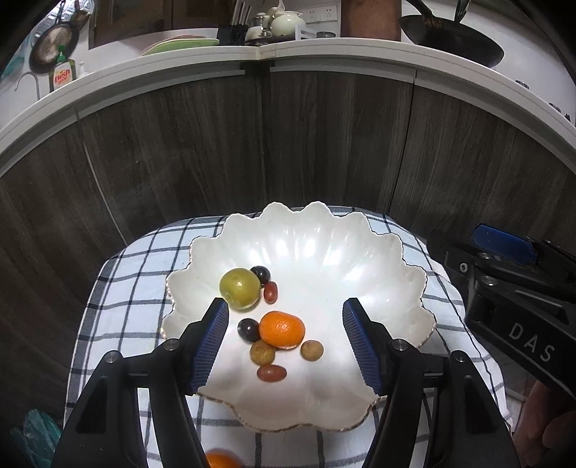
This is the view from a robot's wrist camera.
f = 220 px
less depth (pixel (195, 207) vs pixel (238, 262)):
pixel (238, 262)
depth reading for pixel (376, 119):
35.4 cm
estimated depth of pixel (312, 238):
31.5 cm
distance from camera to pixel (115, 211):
35.2 cm
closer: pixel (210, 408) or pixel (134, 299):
pixel (210, 408)
